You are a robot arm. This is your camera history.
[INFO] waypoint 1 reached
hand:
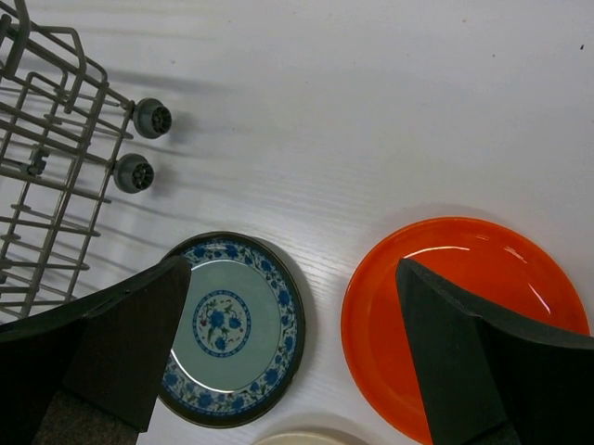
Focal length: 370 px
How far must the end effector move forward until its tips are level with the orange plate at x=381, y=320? roughly 3.2 centimetres
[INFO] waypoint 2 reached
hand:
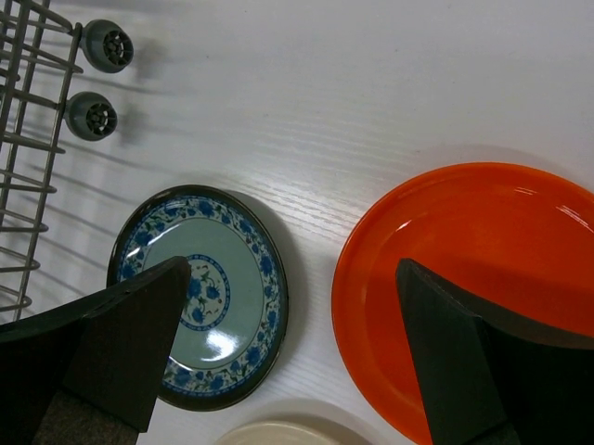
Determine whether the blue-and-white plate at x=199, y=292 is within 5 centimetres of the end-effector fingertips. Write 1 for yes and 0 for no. 0
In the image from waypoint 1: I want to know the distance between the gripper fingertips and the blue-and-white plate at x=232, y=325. roughly 17.1 centimetres
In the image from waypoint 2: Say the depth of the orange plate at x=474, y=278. roughly 19.2 centimetres
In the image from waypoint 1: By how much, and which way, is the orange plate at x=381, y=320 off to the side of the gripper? right: 6.0 centimetres
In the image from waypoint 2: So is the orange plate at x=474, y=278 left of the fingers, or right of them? right
